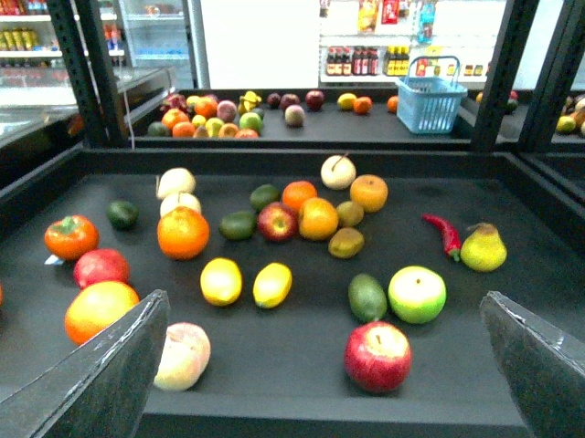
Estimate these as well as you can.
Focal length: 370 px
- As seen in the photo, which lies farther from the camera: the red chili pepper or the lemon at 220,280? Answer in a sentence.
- Comparing how far the red chili pepper and the lemon at 220,280 are from the camera, the farther is the red chili pepper.
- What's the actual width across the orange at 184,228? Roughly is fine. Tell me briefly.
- The true width of the orange at 184,228 is 10 centimetres.
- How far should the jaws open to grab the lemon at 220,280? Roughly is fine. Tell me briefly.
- Edge to edge, the lemon at 220,280 spans 7 centimetres.
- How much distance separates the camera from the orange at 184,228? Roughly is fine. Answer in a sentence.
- The distance between the lens and the orange at 184,228 is 67 centimetres.
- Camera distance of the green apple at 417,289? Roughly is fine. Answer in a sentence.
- The green apple at 417,289 appears at a camera distance of 54 centimetres.
